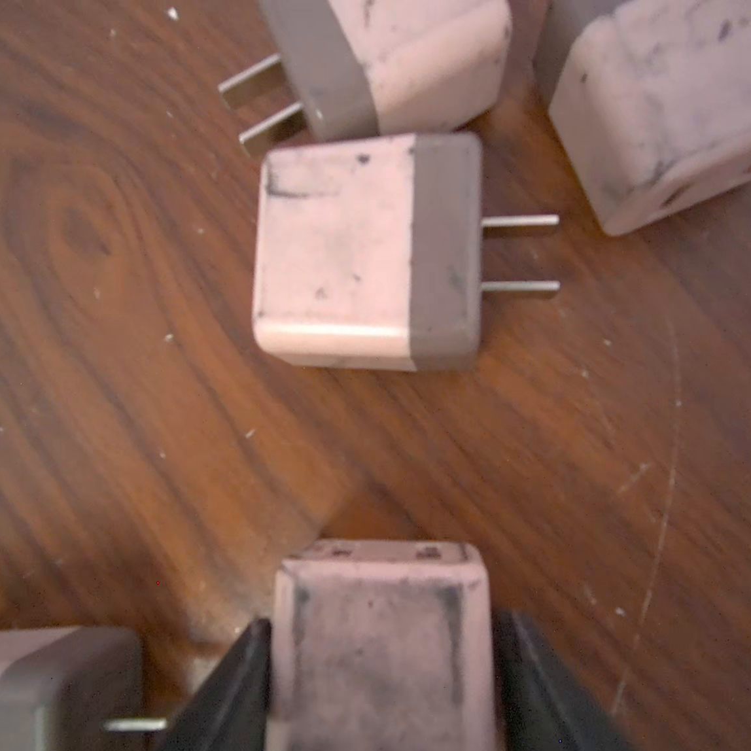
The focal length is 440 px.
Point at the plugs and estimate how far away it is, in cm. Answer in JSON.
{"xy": [366, 251], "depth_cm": 8.5}
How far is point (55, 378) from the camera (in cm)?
12.2
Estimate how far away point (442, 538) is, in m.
0.103
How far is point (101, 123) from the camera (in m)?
0.129
